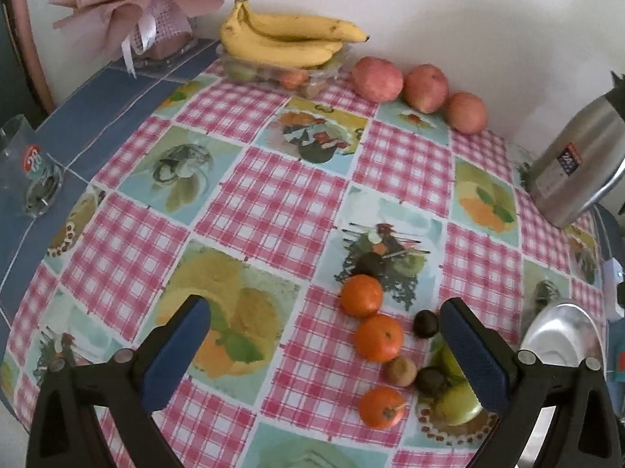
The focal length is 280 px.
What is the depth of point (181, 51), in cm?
40.5
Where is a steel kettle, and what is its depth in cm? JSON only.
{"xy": [553, 179], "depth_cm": 30.3}
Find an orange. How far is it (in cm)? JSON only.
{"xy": [361, 294], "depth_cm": 21.0}
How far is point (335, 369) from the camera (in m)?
0.201
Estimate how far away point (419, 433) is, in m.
0.175
